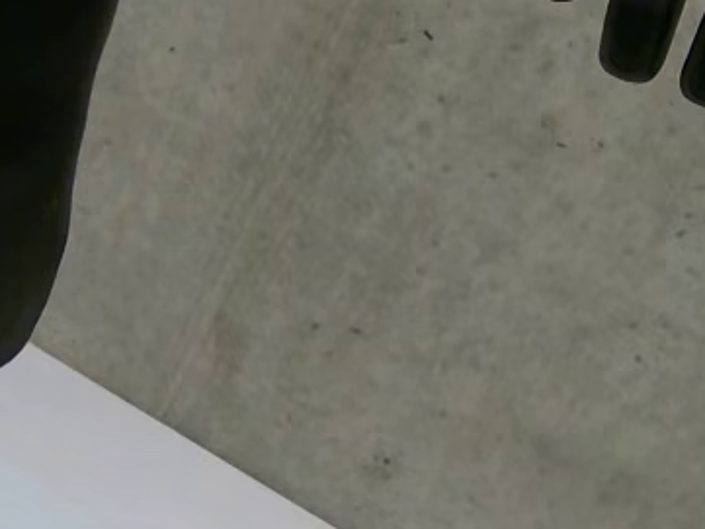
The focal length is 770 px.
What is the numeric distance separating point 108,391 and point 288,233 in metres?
0.237

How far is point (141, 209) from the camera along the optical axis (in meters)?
0.741

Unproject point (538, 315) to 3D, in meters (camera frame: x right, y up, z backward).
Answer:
(0.157, -0.043, -0.642)

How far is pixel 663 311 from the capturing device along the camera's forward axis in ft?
2.012

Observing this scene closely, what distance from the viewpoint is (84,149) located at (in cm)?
75.6

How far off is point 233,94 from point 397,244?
0.671ft

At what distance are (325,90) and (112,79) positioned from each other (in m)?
0.211

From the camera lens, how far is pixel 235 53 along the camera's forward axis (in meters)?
0.708

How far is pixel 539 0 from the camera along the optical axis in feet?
2.074

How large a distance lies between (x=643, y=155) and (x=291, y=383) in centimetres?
36.5

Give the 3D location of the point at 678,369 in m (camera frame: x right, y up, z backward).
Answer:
(0.267, -0.087, -0.611)

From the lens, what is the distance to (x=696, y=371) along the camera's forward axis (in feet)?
1.993

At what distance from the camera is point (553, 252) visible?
636mm

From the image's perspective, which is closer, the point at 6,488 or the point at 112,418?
the point at 6,488

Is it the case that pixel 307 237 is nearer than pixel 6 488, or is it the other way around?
pixel 6 488

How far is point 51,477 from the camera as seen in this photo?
605mm

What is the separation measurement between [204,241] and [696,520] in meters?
0.493

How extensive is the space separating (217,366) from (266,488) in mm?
122

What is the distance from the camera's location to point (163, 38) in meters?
0.727

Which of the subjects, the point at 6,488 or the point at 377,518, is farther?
the point at 377,518

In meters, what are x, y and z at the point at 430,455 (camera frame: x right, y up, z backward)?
(0.069, -0.168, -0.673)
